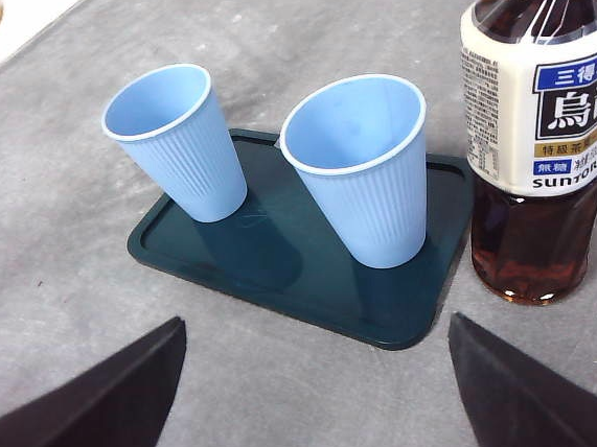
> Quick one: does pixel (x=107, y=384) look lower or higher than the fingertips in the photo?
In the photo, pixel (x=107, y=384) appears lower than the fingertips.
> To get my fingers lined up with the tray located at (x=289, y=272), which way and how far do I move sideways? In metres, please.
0.020 metres left or so.
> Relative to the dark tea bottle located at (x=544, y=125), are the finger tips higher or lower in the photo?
The finger tips are lower in the photo.
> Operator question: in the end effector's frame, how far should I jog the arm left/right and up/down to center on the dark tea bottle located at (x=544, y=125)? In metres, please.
It's 0.087 metres right and 0.039 metres up in the gripper's frame.
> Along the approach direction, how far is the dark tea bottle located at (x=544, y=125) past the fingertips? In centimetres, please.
7.9 centimetres from the fingertips.
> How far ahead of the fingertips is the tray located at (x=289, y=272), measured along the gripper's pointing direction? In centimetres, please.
About 19.8 centimetres, forward only.
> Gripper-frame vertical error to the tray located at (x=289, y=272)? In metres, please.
The up/down offset of the tray located at (x=289, y=272) from the tool axis, in the gripper frame, is 0.087 metres down.
